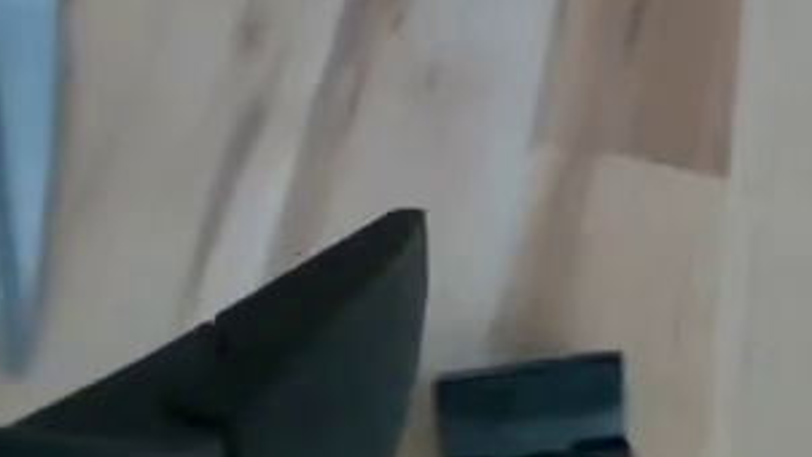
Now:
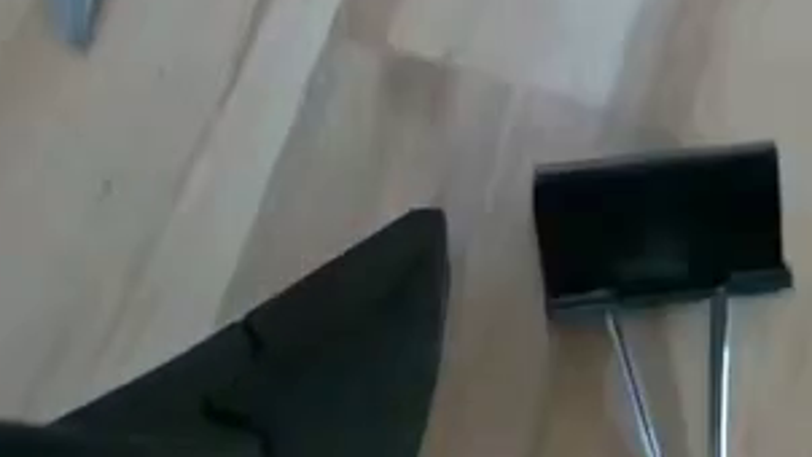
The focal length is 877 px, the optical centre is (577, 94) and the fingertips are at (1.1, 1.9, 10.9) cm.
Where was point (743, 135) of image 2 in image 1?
[597, 347]
